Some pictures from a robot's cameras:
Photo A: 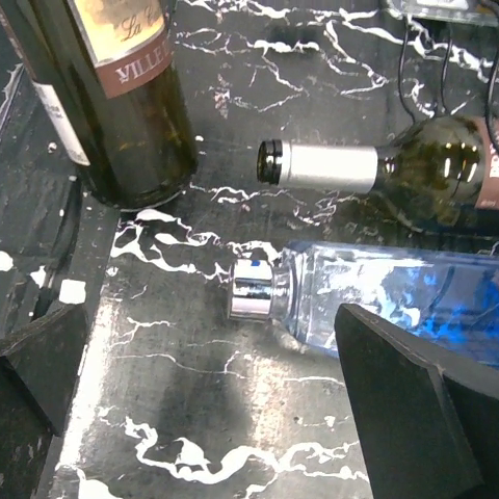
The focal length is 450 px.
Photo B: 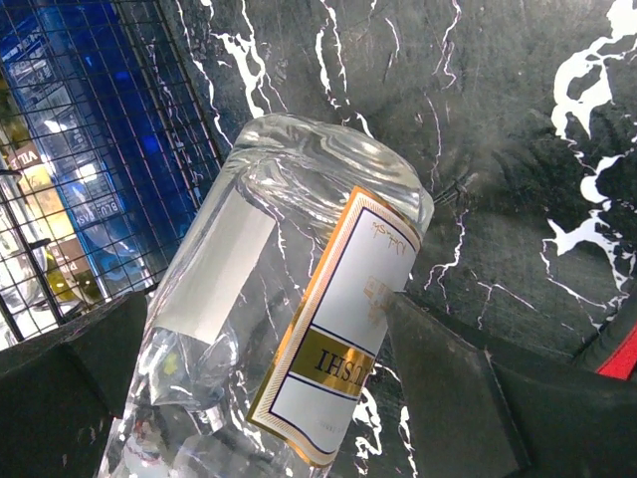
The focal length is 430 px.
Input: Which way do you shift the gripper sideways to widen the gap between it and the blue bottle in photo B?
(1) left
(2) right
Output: (2) right
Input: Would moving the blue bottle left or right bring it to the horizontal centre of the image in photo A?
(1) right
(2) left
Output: (2) left
